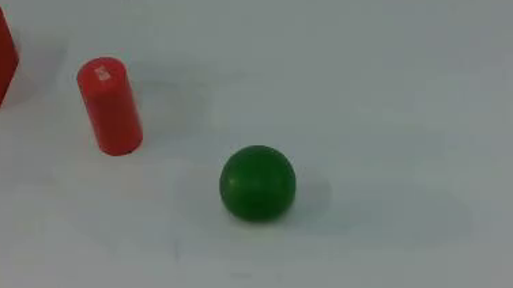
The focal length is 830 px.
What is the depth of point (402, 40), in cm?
56.7
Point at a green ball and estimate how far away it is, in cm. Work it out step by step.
Location: (256, 182)
Endpoints: (219, 184), (295, 184)
Size in the image = 295 − 219 = 76 px
Actual size ≈ 4.2 cm
Depth = focal length × actual size / size in the image = 830 × 4.2 / 76 = 45.9 cm
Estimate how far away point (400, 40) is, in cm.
56.7
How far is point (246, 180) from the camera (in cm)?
45.3
